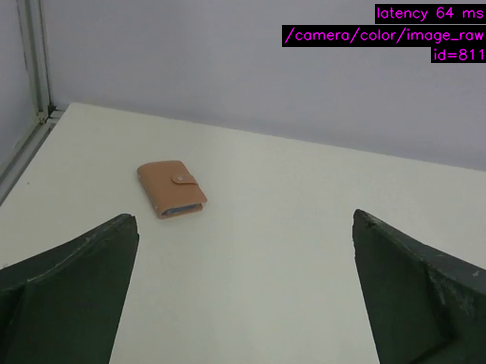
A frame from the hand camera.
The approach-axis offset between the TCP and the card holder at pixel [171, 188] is 26.2 centimetres.
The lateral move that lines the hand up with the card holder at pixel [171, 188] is 10.8 centimetres left.
